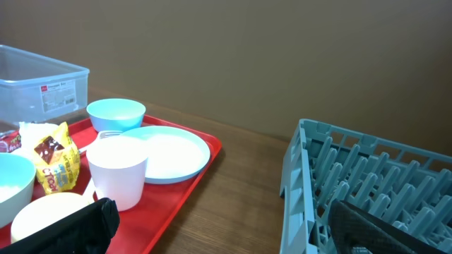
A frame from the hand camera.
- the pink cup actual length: 103 millimetres
